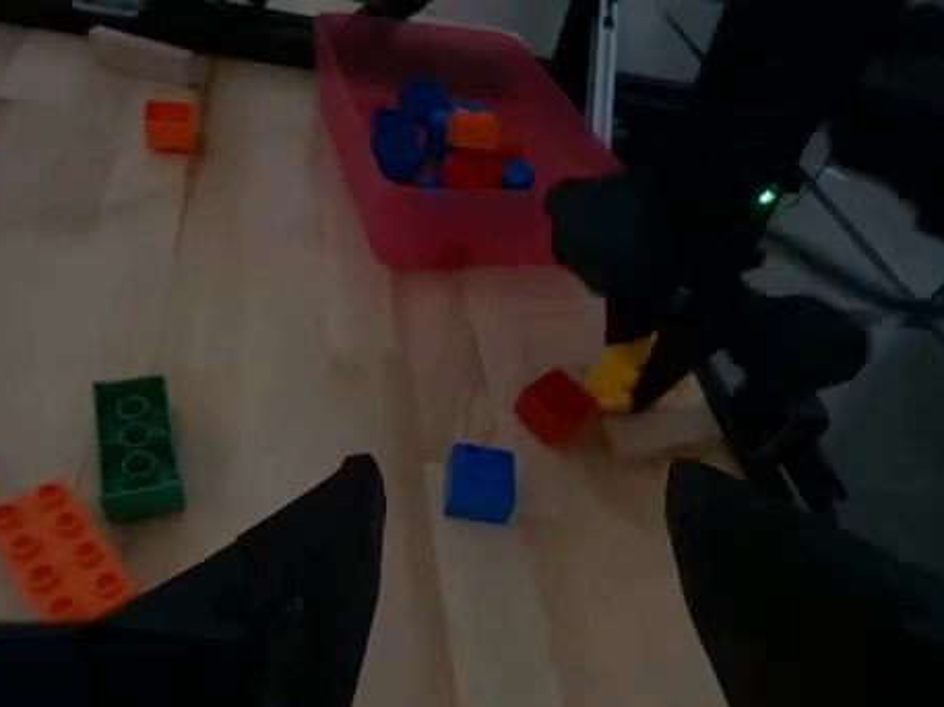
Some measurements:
If the wider orange brick at [67, 571] were pushed to the left in the image, would it end up nearer the photo's centre? No.
To decrease the gap between the small blue block at [480, 468] and the wider orange brick at [67, 571] by moving only the small blue block at [480, 468], do I sweep it left or right in the image? Left.
